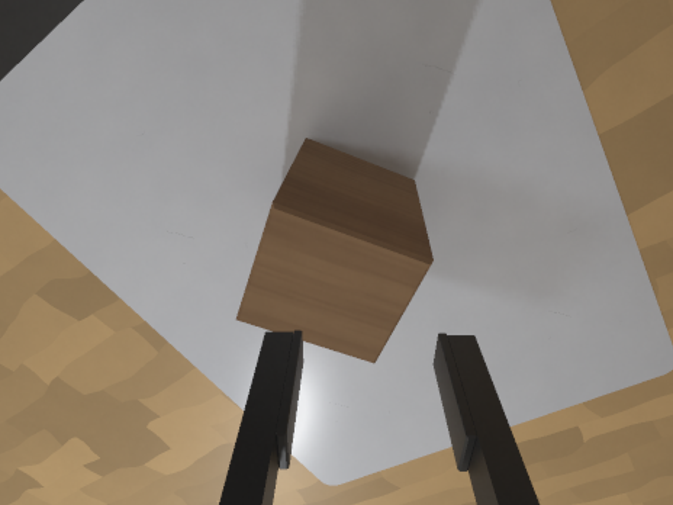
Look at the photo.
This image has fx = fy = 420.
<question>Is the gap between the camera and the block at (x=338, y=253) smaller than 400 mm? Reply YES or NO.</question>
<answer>YES</answer>
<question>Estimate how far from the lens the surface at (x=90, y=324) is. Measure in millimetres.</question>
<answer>306</answer>
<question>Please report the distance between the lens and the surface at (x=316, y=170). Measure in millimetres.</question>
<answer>191</answer>
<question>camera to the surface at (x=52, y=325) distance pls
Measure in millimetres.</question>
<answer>310</answer>
